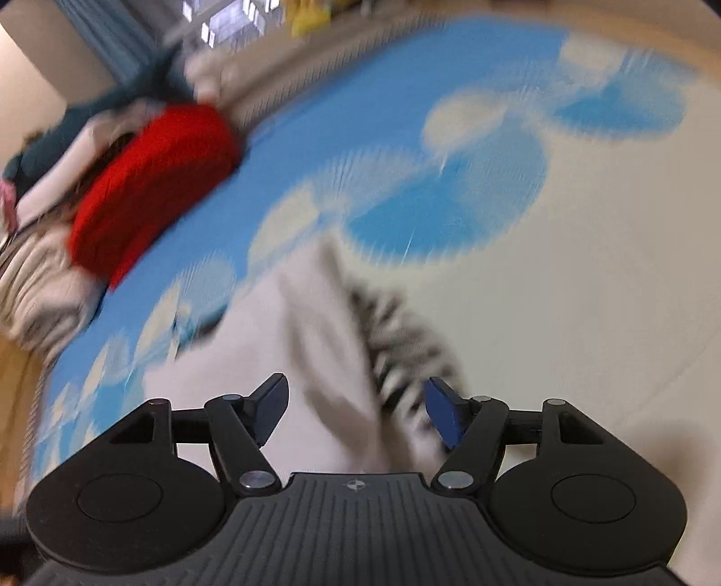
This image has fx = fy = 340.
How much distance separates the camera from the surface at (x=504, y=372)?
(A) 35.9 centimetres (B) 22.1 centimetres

B

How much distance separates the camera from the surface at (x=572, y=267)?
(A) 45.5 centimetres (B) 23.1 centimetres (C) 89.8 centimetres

B

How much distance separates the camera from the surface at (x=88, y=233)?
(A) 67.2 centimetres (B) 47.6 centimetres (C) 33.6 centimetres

A

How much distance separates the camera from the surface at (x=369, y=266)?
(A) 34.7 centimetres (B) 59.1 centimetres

A

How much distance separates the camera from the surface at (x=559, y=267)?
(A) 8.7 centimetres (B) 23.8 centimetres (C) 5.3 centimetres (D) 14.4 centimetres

B

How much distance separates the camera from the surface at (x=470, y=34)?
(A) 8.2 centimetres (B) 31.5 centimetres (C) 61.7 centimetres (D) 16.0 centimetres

C

